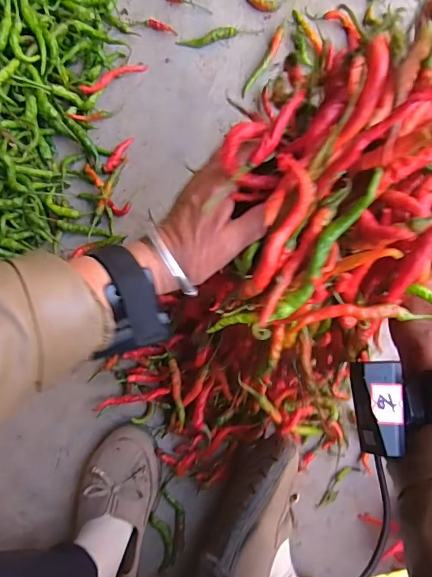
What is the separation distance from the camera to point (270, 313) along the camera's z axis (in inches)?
11.29

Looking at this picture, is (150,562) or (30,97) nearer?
(150,562)

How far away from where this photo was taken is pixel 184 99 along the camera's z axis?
23.65 inches

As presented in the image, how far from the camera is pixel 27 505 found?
55.0cm

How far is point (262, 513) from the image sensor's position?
17.19 inches

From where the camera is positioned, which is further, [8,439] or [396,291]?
[8,439]

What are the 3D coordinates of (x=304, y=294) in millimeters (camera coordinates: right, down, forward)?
(58, 5, 284)

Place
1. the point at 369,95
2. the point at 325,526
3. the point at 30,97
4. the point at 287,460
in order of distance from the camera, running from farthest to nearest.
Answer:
1. the point at 30,97
2. the point at 325,526
3. the point at 287,460
4. the point at 369,95

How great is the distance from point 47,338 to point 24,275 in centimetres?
3.8

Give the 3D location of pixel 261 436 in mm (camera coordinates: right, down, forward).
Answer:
(56, 183, 521)

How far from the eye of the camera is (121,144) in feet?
1.944

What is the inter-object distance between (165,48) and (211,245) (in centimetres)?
44.7

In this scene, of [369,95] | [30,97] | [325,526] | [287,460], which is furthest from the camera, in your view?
[30,97]

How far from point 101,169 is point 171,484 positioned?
0.417 m

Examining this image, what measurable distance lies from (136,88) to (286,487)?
0.551 meters

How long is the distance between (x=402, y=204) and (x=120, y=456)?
407 millimetres

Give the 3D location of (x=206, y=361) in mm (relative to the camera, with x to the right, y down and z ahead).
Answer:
(-11, 86, 496)

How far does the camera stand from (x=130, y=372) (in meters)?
0.546

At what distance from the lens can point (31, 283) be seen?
0.251 meters

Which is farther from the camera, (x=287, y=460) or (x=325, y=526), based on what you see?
(x=325, y=526)

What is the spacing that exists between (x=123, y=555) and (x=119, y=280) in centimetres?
35.6

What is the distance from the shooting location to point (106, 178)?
59.3 centimetres

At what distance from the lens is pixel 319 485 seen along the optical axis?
1.686 feet
